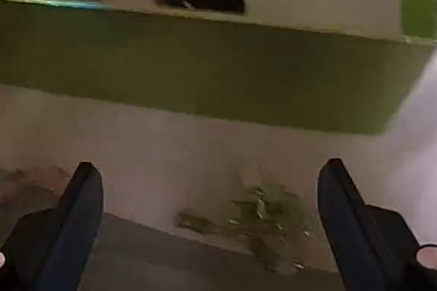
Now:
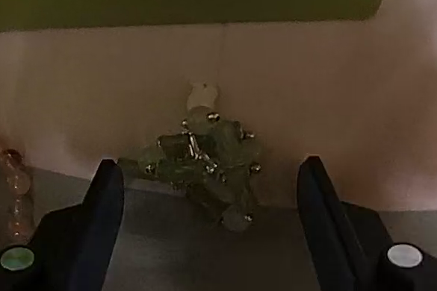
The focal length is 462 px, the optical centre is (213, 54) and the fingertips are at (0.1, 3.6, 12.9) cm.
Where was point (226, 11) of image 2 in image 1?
[272, 118]
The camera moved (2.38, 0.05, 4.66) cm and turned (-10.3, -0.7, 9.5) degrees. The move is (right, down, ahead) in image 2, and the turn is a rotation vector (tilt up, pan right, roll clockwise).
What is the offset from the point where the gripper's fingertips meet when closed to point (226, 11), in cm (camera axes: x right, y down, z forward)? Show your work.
In image 1: (272, 118)
Lens distortion: small
Without the rotation = (272, 118) rotated by (10.3, 0.7, -9.5) degrees = (280, 24)
Parallax in x = 280 - 226 = 54 px
Pixels from centre = 280 - 213 = 67 px
Depth = (focal length · move right - pixels from centre · move ahead) / parallax = (462 · 2.38 - 67 · 4.66) / 54 = (1099.56 - 312.22) / 54 = 787.34 / 54 = 14.6 cm
Right of the camera = (x - centre x) · depth / focal length = (226 - 213) · 14.6 / 462 = 0.4 cm
Down from the camera = (y - centre y) · depth / focal length = (11 - 54) · 14.6 / 462 = -1.4 cm
From the fingertips = (right, down, depth) - fingertips = (0.4, -1.4, 14.6) - (0.1, 3.6, 12.9) = (0.3, -5.0, 1.7) cm
Would the fingertips close on that exact spot? no
